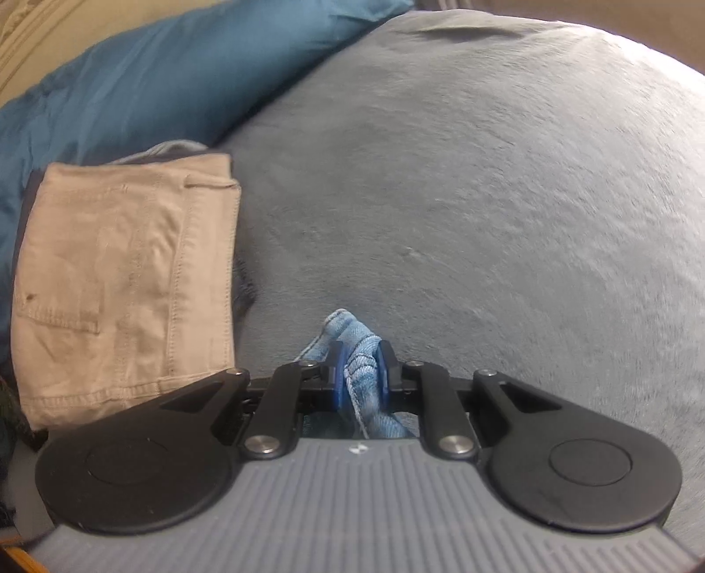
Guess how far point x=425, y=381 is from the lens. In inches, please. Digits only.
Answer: 3.5
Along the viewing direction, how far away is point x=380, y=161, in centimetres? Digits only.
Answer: 25.5
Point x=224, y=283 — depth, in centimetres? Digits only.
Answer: 22.5
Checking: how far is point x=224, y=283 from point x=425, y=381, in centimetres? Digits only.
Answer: 18.0
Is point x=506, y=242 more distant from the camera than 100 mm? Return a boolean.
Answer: true
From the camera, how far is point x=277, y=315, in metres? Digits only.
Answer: 0.217
